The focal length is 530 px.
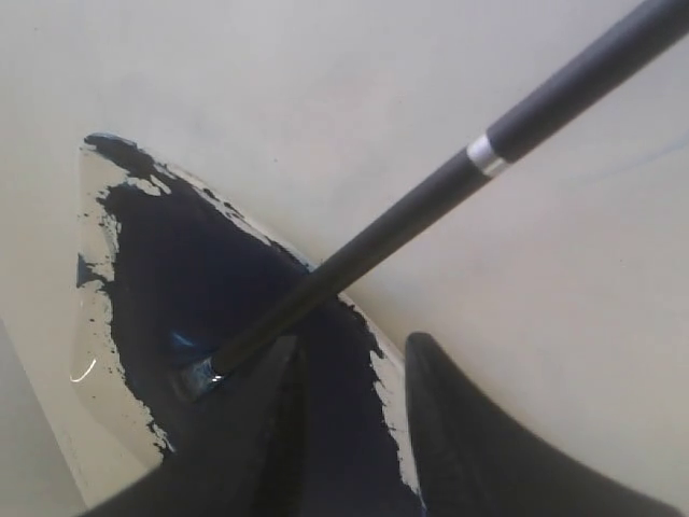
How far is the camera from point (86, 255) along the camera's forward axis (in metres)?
0.293

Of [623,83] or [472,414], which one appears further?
[623,83]

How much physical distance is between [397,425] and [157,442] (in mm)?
209

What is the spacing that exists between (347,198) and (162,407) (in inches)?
8.72

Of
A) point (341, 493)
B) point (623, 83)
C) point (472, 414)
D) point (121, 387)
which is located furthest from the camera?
point (121, 387)

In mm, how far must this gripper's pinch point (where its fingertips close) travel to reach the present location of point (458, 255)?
72

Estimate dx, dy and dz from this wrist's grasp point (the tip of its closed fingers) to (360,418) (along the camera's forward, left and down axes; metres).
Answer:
(0.110, -0.006, 0.046)

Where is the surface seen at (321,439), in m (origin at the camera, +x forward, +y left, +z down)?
(0.254, 0.011, 0.098)

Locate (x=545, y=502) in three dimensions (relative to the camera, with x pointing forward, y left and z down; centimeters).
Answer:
(5.9, -2.2, 2.9)

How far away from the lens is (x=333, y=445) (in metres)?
0.250

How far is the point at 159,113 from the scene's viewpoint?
0.243m

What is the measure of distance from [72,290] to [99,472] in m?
0.222

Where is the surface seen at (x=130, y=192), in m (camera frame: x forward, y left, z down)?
(0.249, 0.100, -0.020)

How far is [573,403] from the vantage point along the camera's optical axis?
0.171 m

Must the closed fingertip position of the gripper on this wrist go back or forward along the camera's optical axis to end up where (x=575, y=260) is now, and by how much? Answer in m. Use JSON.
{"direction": "forward", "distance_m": 0.034}

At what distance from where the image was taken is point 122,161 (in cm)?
23.4

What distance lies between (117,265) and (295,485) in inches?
8.84

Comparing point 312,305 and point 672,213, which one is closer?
point 672,213

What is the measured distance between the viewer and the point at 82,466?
1.732 ft

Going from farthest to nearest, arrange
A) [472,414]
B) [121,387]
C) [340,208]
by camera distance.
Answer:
[121,387] → [340,208] → [472,414]

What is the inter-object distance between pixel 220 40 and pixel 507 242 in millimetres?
131

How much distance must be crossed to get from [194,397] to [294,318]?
0.414 feet

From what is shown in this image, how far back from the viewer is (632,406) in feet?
0.524

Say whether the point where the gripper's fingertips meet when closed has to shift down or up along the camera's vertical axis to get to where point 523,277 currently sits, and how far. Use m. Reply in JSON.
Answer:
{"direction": "up", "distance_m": 0.021}

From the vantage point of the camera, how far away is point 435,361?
0.101 metres

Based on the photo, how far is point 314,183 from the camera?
0.203m

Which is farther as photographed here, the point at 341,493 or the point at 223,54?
the point at 341,493
